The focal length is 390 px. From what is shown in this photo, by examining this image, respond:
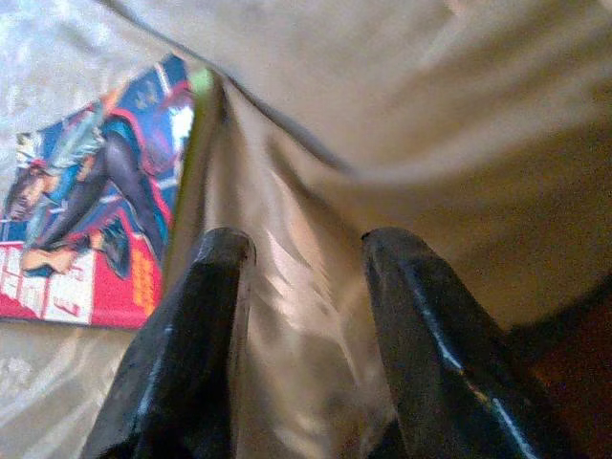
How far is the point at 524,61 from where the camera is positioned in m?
0.152

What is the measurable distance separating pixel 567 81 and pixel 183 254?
18.0cm

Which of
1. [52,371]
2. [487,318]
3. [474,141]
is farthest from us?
[52,371]

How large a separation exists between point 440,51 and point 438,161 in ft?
0.158

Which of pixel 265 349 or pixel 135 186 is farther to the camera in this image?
pixel 135 186

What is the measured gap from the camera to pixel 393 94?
16.6 centimetres

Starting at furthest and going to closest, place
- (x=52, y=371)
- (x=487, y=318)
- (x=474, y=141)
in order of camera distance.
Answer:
1. (x=52, y=371)
2. (x=474, y=141)
3. (x=487, y=318)

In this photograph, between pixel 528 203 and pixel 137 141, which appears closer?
pixel 528 203

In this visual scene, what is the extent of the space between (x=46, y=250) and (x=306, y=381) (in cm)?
18.7

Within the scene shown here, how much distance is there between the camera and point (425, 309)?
6.4 cm

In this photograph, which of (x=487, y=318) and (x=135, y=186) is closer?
(x=487, y=318)

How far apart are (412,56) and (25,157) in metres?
0.316

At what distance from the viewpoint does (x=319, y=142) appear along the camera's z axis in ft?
0.579

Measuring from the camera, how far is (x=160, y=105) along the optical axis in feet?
0.725

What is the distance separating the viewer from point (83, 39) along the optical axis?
1.209ft

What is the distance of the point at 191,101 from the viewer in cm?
20.5

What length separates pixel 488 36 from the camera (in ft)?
0.511

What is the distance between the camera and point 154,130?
0.713 feet

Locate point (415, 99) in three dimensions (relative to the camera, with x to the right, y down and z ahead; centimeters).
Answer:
(4.8, -5.4, 16.2)

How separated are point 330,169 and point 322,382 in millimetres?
92

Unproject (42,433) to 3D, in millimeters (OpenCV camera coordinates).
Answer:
(-133, 107, 196)

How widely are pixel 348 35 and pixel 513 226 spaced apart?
4.67 inches

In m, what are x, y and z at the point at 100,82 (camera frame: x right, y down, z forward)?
(-0.164, -0.117, 0.309)
